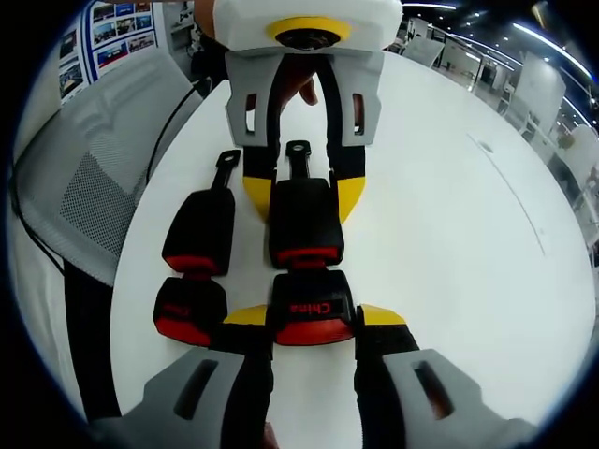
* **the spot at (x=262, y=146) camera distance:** 115 mm.
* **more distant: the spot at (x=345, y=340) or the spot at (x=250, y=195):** The spot at (x=250, y=195).
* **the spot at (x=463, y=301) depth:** 123 mm.
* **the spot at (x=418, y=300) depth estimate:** 129 mm.
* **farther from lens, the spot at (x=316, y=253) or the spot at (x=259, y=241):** The spot at (x=259, y=241).
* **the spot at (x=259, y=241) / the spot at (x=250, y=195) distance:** 41 mm.
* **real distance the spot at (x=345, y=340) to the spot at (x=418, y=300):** 70 mm.
